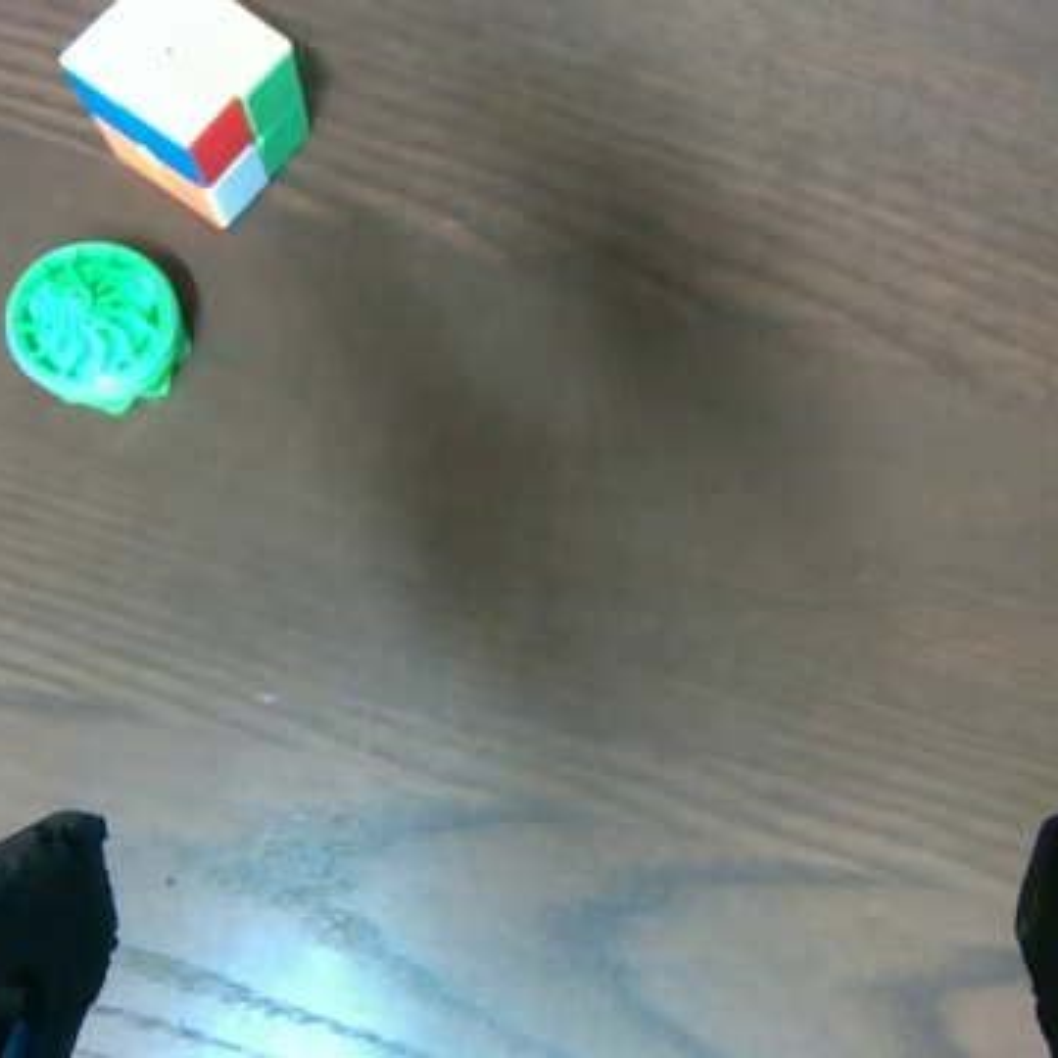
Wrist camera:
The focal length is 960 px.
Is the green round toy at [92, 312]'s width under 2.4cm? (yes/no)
No
